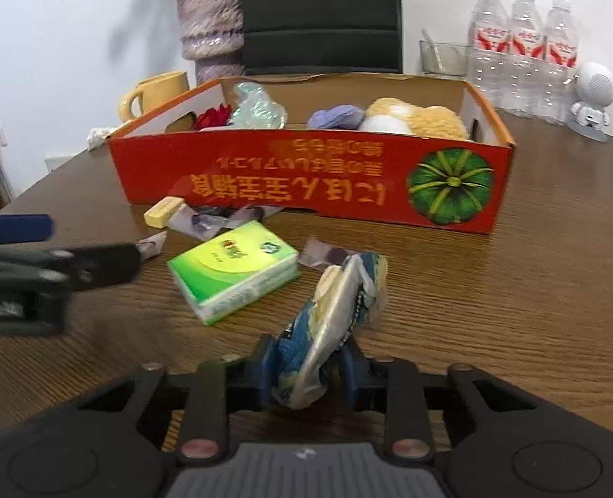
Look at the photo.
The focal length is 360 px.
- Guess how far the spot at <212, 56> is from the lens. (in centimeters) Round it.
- Approx. 56 centimeters
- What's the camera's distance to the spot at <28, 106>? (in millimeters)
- Approx. 954 millimeters
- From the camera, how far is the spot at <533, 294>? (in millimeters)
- Approx. 194 millimeters
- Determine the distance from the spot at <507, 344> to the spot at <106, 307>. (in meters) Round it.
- Approx. 0.25 meters
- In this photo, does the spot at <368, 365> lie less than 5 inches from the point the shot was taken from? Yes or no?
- Yes
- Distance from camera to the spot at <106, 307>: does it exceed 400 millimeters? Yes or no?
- No
